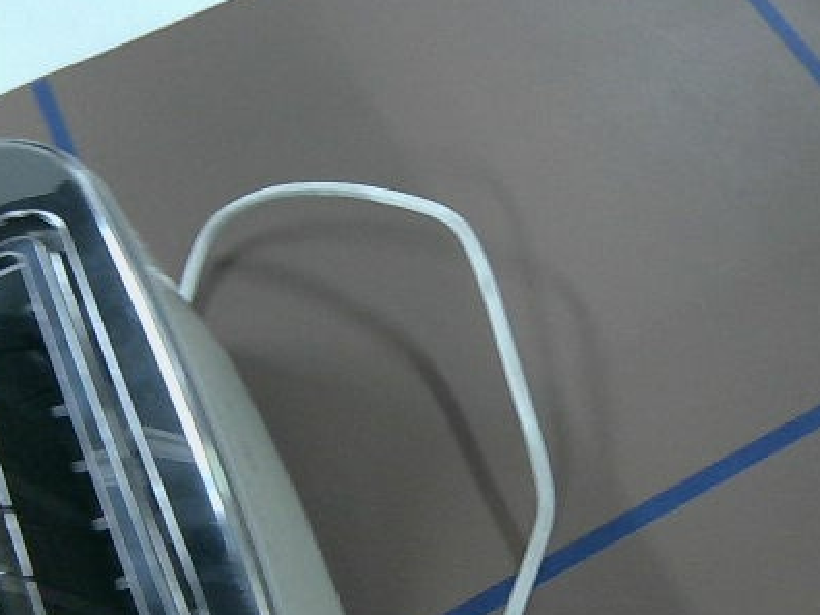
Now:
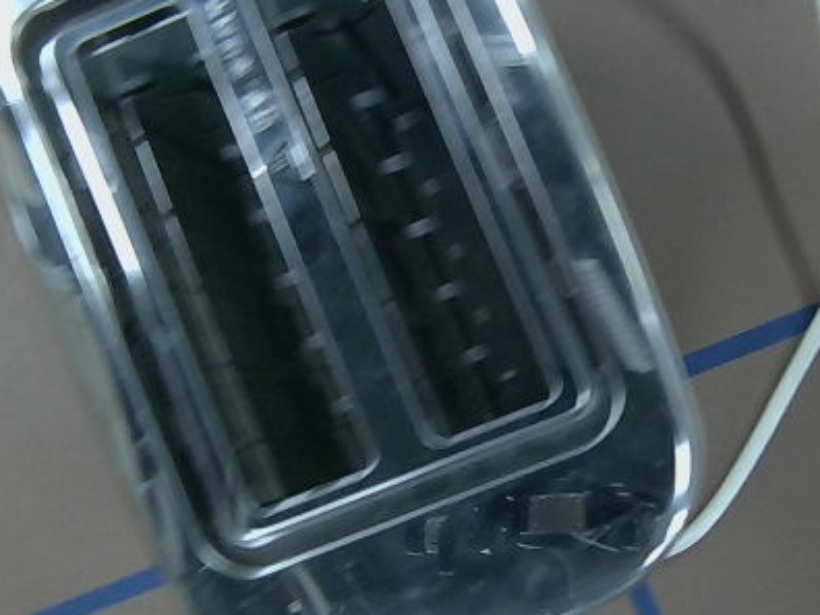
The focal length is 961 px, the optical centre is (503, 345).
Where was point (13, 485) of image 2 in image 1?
out of view
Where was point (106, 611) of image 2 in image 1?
out of view
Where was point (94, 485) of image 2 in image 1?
out of view
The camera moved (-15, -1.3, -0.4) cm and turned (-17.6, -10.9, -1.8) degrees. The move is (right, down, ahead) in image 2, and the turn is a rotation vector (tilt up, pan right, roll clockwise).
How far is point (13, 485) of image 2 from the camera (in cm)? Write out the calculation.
In image 1: out of view, so can't triangulate
Depth by eye ≈ 46.5 cm
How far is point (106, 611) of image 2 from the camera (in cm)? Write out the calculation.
In image 1: out of view, so can't triangulate
Depth by eye ≈ 45.7 cm
